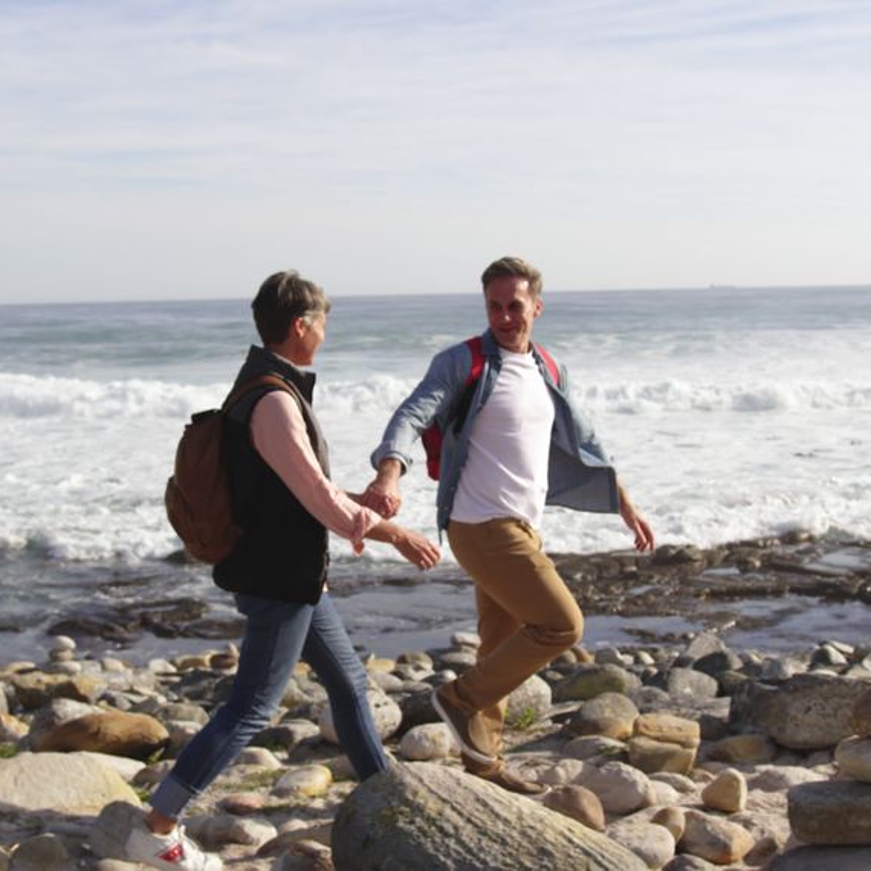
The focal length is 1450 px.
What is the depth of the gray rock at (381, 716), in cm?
579.3
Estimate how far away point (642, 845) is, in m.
4.086
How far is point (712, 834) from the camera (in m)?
4.172
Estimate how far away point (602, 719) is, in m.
5.688
